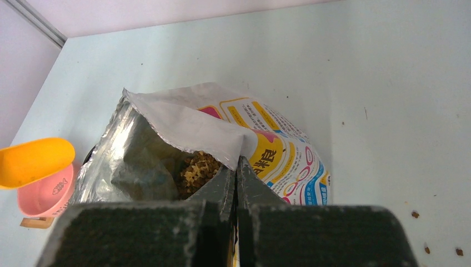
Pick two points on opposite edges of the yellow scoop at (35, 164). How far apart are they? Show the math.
True span ≈ 5.9 cm
Edge pixels: (30, 142), (39, 179)
Span in pixels = √((39 − 30)² + (179 − 142)²) = 38 px
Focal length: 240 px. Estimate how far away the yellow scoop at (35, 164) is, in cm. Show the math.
Depth = focal length × true span ÷ span in pixels = 240 × 5.9 ÷ 38 = 37.3 cm
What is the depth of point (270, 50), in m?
0.559
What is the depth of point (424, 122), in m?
0.409
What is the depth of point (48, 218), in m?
0.480
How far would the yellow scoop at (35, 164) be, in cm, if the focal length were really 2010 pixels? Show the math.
Depth = focal length × true span ÷ span in pixels = 2010 × 5.9 ÷ 38 = 312.1 cm
